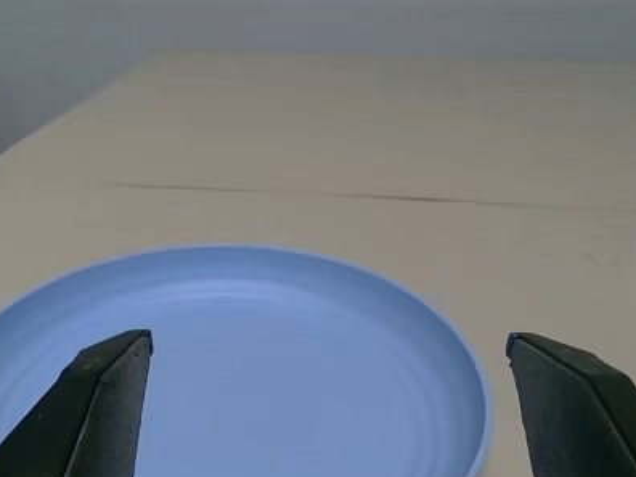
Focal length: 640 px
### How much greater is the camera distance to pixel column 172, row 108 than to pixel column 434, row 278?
32.5 cm

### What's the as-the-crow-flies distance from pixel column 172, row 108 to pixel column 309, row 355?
47.1 cm

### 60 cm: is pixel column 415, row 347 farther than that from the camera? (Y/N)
N

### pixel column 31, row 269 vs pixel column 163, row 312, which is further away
pixel column 31, row 269

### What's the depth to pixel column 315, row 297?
29.3 cm

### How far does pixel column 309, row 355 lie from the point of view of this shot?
26.1 cm

